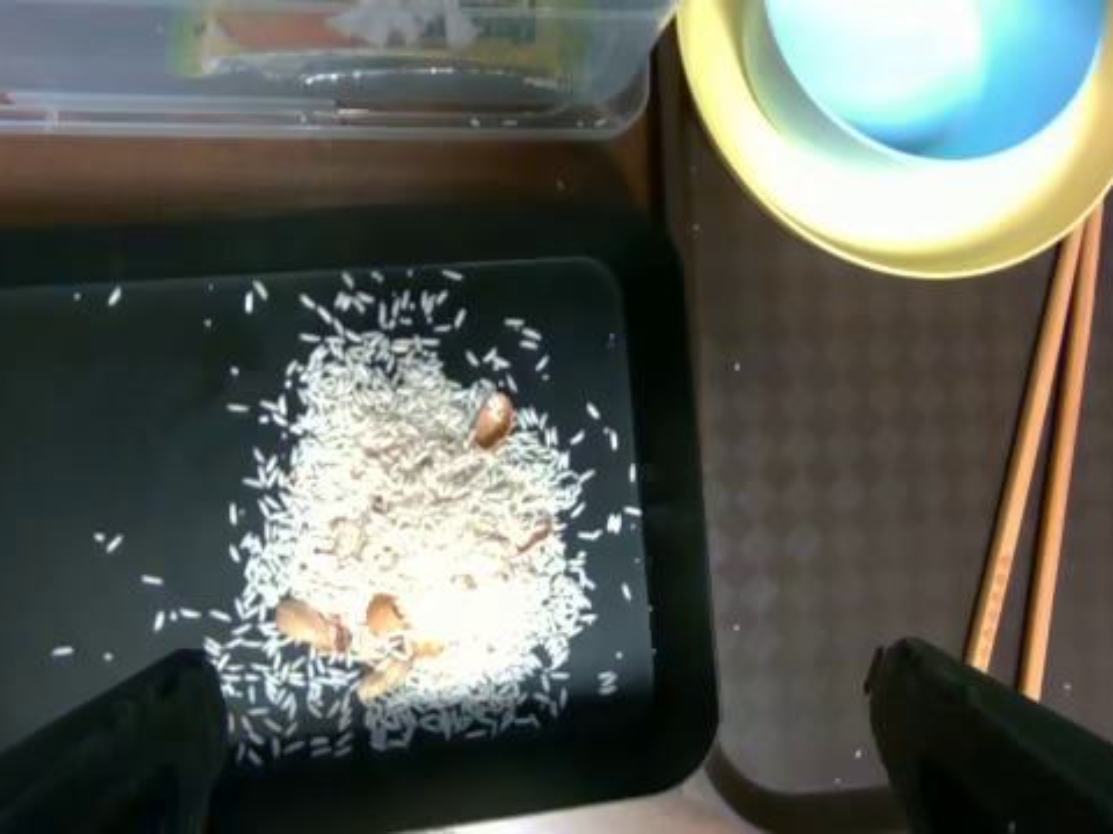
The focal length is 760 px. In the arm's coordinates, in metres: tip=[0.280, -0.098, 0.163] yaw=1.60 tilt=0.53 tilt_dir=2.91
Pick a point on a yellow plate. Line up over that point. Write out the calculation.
Yellow plate: pixel (924, 218)
Going straight down, the gripper lands at: (465, 542)
Error right in the image ≈ 0.172 m
Error up in the image ≈ 0.122 m
Image right, in the arm's axes = (cos(yaw), sin(yaw)) = (cos(1.60), sin(1.60)) = (-0.029, 1.000)
Image up, in the arm's axes = (-sin(yaw), cos(yaw)) = (-1.000, -0.029)
Move = error right × image right + error up × image up = 0.172 × (-0.029, 1.000) + 0.122 × (-1.000, -0.029) = (-0.127, 0.168) m
New position = tip + move = (0.280, -0.098) + (-0.127, 0.168) = (0.153, 0.070) m
Length of the move = √((-0.127)² + 0.168²) = 0.211 m
Lined up to begin with (within 0.02 m)? 0.211 ≥ 0.02, so no
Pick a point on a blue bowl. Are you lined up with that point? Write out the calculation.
Blue bowl: pixel (944, 77)
Going straight down, the gripper lands at: (465, 542)
Error right in the image ≈ 0.182 m
Error up in the image ≈ 0.179 m
Image right, in the arm's axes = (cos(yaw), sin(yaw)) = (cos(1.60), sin(1.60)) = (-0.029, 1.000)
Image up, in the arm's axes = (-sin(yaw), cos(yaw)) = (-1.000, -0.029)
Move = error right × image right + error up × image up = 0.182 × (-0.029, 1.000) + 0.179 × (-1.000, -0.029) = (-0.184, 0.177) m
New position = tip + move = (0.280, -0.098) + (-0.184, 0.177) = (0.096, 0.079) m
Length of the move = √((-0.184)² + 0.177²) = 0.255 m
Lined up (within 0.02 m)? 0.255 ≥ 0.02, so no
